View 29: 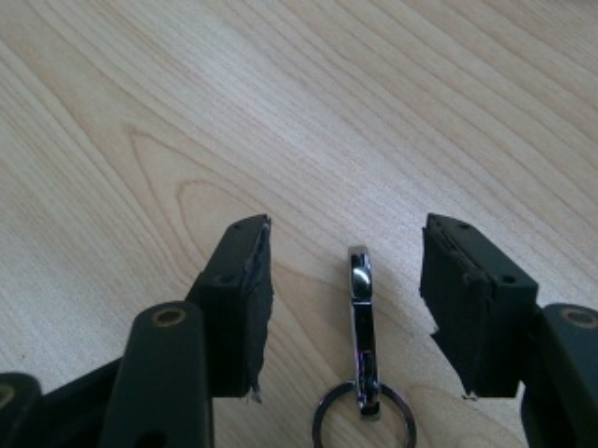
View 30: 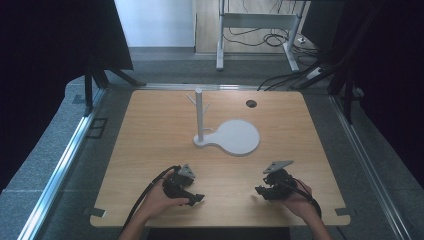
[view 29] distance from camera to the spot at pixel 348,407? Looks like 4.7 inches.
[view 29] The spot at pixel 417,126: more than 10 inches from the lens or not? no
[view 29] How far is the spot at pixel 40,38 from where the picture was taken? Close to 6.3 inches.
